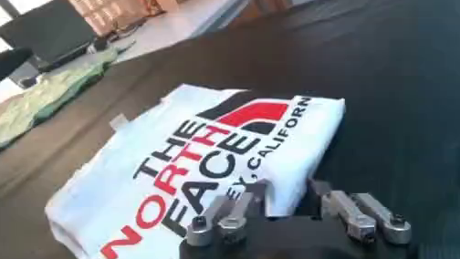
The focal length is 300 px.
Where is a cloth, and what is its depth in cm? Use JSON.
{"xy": [220, 139], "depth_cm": 29.2}
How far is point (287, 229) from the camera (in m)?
0.136
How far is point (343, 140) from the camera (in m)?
0.254
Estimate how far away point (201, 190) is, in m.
0.246
